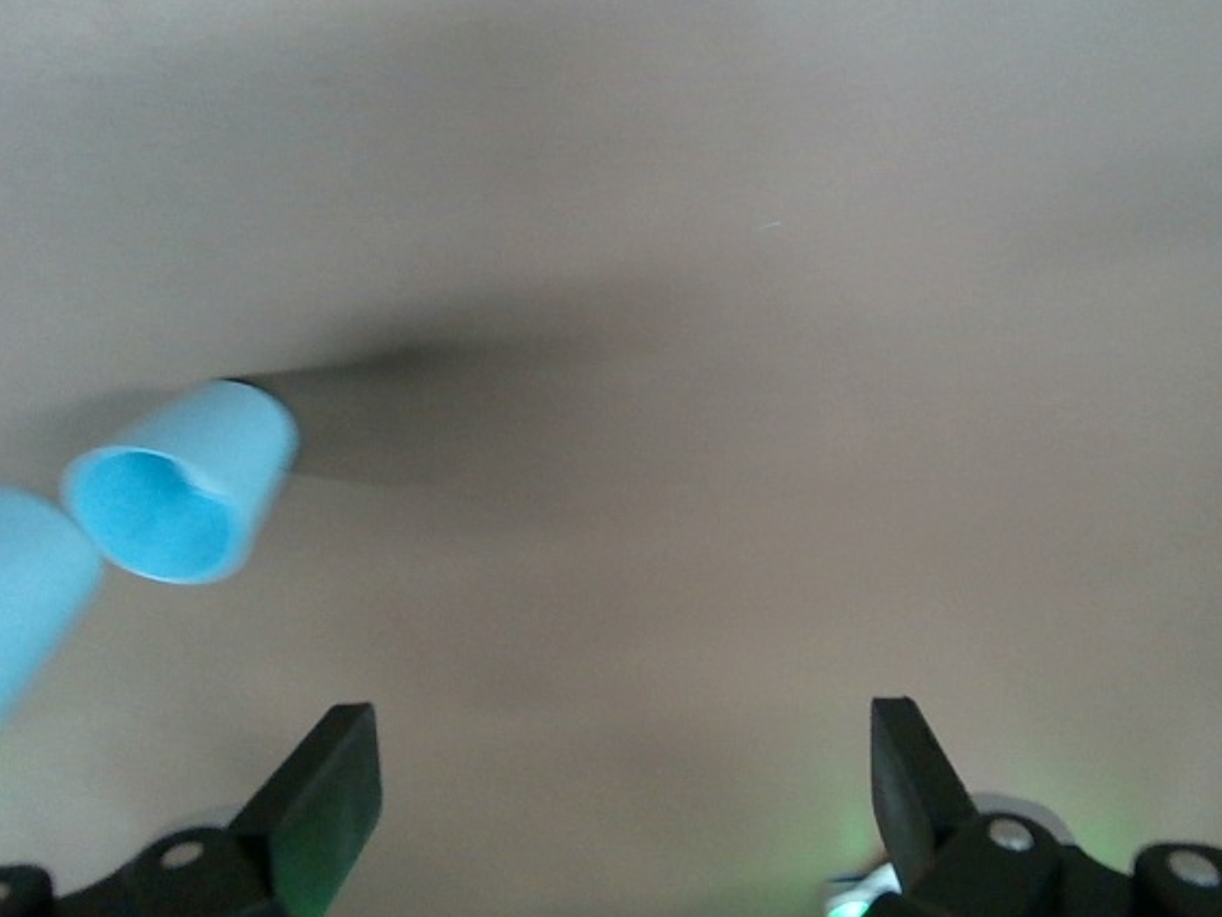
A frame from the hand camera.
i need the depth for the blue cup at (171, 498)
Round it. Looks like 40 cm.
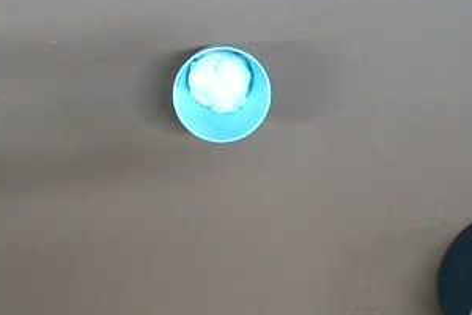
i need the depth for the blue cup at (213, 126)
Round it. Looks like 51 cm.
